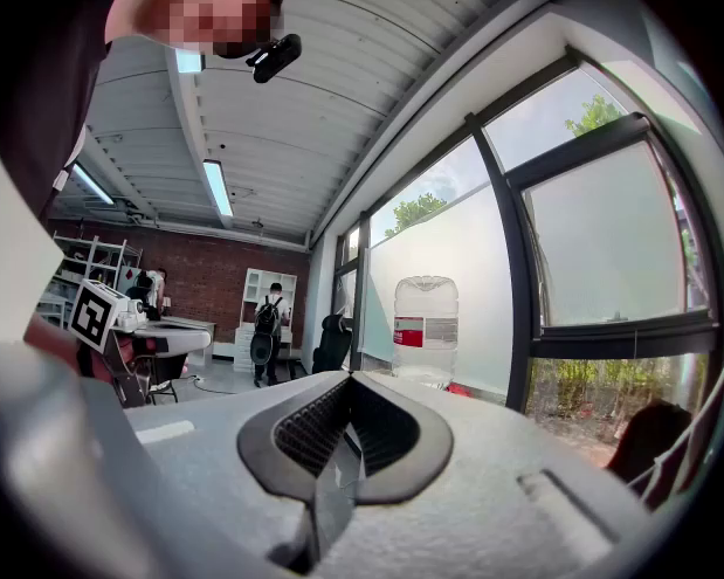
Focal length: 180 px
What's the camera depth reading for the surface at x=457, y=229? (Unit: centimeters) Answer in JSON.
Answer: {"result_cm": 109}
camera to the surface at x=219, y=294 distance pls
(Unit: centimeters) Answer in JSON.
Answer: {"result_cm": 296}
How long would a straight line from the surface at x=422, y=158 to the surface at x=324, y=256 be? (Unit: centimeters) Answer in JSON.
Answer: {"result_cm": 211}
